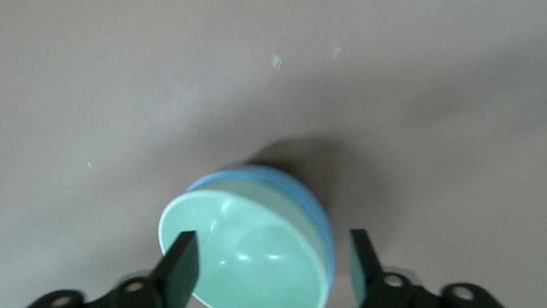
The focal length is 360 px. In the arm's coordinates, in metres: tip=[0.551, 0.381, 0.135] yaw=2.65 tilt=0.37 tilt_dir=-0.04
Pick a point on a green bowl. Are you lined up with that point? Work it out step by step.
Green bowl: at (262, 278)
Going straight down, the gripper lands at: (336, 146)
Error right in the image ~ -0.045 m
Error up in the image ~ -0.098 m
Image right, in the arm's axes = (cos(yaw), sin(yaw)) = (cos(2.65), sin(2.65)) = (-0.882, 0.472)
Image up, in the arm's axes = (-sin(yaw), cos(yaw)) = (-0.472, -0.882)
Move = error right * image right + error up * image up = -0.045 * (-0.882, 0.472) + (-0.098) * (-0.472, -0.882) = (0.086, 0.065) m
New position = tip + move = (0.551, 0.381) + (0.086, 0.065) = (0.637, 0.446) m
Length of the move = sqrt(0.086**2 + 0.065**2) = 0.108 m
Lined up (within 0.02 m)? 0.108 >= 0.02, so no
